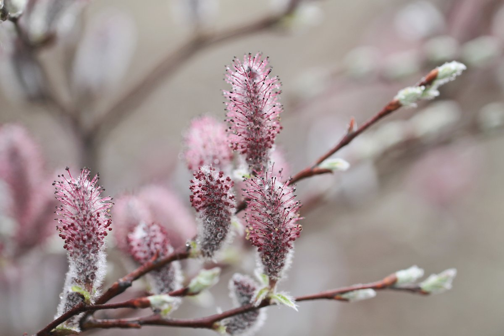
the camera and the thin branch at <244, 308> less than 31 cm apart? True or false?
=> True.
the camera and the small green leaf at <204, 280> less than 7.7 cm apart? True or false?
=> False.
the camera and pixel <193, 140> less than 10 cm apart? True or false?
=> False.
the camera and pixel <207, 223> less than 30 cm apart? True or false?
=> True.
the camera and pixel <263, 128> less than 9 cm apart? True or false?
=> False.
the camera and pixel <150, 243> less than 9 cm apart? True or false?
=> False.
